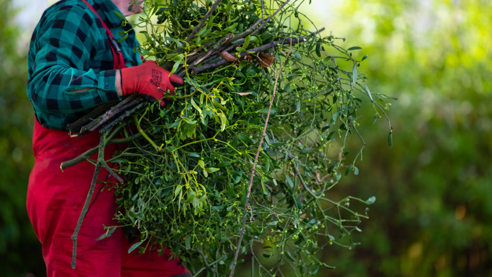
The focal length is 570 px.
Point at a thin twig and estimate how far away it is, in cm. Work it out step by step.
Position in the image: (87, 199)
Edge pixels: (72, 267), (105, 136)
Apparent size = √((105 - 72)² + (267 - 136)²) = 135 px
Actual size ≈ 37.4 cm
Distance from the camera = focal length · actual size / apparent size = 570 · 37.4 / 135 = 157.9 cm
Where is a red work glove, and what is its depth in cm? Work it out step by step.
Position in the image: (149, 81)
Edge pixels: (121, 77), (182, 84)
Apparent size = √((182 - 121)² + (84 - 77)²) = 61 px
Actual size ≈ 16.6 cm
Distance from the camera = focal length · actual size / apparent size = 570 · 16.6 / 61 = 155.1 cm
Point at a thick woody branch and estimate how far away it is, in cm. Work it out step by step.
Position in the image: (246, 53)
Edge pixels: (192, 71), (305, 39)
Apparent size = √((305 - 192)² + (71 - 39)²) = 117 px
Actual size ≈ 33.1 cm
Distance from the camera = focal length · actual size / apparent size = 570 · 33.1 / 117 = 161.3 cm
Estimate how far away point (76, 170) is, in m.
1.689
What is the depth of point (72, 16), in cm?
163.0
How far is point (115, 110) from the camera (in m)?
1.595
